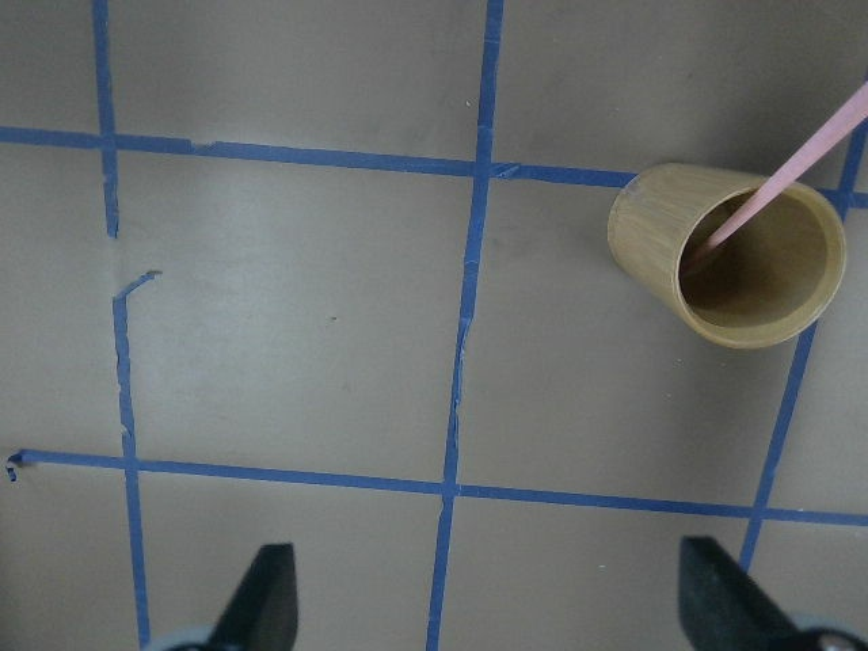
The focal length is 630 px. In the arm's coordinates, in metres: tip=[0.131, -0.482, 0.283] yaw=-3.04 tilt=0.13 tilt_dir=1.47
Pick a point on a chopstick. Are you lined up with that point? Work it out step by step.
Chopstick: at (813, 149)
Where the gripper would land: (464, 310)
Error right in the image: about 0.135 m
Error up in the image: about 0.099 m
Image right, in the arm's axes = (cos(yaw), sin(yaw)) = (cos(-3.04), sin(-3.04)) = (-0.995, -0.101)
Image up, in the arm's axes = (-sin(yaw), cos(yaw)) = (0.101, -0.995)
Move = error right * image right + error up * image up = 0.135 * (-0.995, -0.101) + 0.099 * (0.101, -0.995) = (-0.124, -0.112) m
Target = tip + move = (0.131, -0.482) + (-0.124, -0.112) = (0.007, -0.594) m
Length of the move = sqrt((-0.124)^2 + (-0.112)^2) = 0.167 m
Lined up (within 0.02 m)? 0.167 >= 0.02, so no
